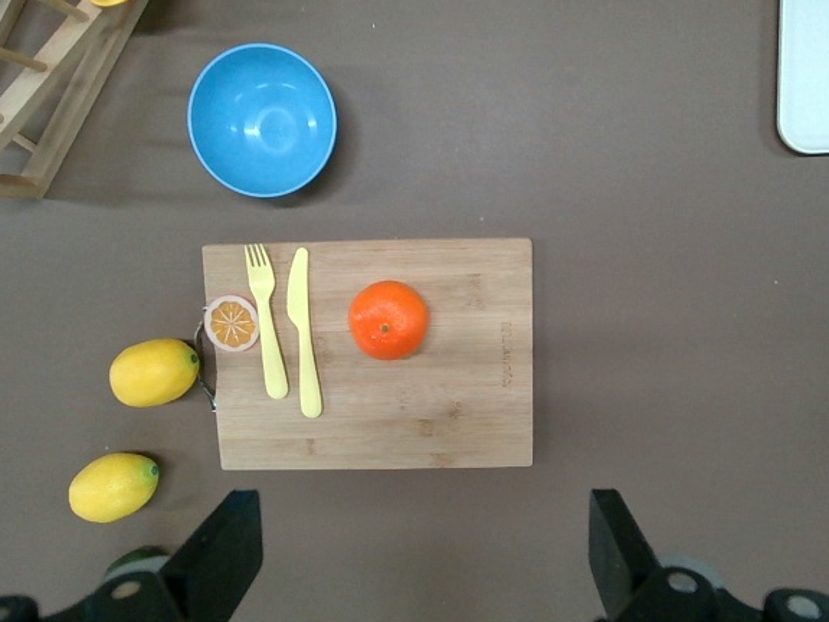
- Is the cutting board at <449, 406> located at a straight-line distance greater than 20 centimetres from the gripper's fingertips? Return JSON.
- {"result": true}
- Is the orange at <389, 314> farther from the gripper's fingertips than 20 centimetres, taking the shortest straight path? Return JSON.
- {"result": true}
